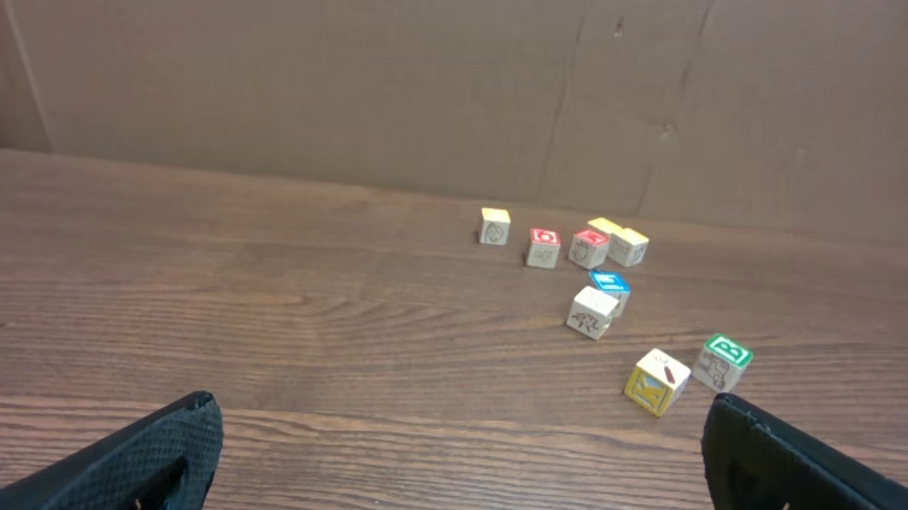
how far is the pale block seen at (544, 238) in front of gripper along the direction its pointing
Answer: 0.365 m
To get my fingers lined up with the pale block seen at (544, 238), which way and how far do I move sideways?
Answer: right: 0.091 m
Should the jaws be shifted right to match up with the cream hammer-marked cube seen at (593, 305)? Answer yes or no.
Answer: yes
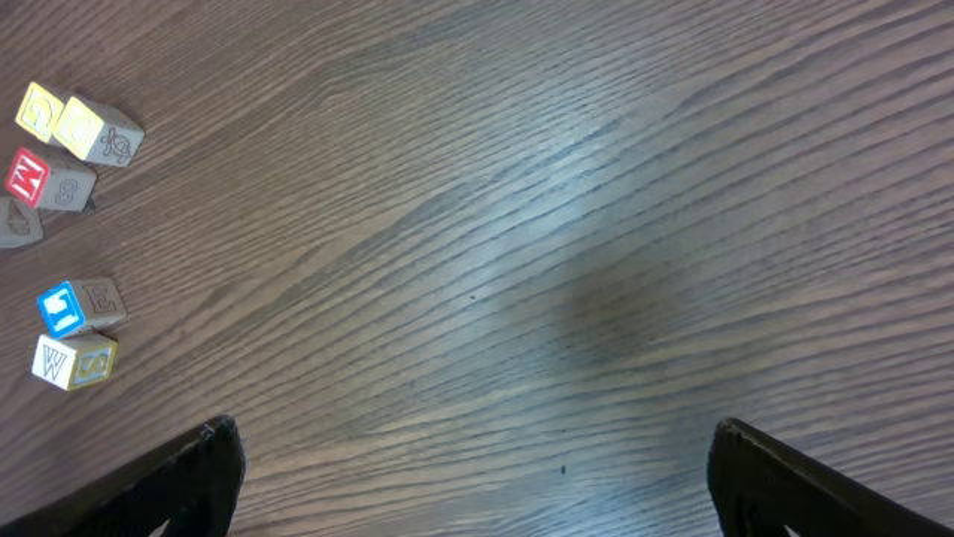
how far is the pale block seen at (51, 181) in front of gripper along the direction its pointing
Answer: 0.230 m
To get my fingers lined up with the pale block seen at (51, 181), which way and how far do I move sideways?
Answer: left: 0.273 m
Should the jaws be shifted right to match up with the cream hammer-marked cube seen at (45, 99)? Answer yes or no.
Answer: no
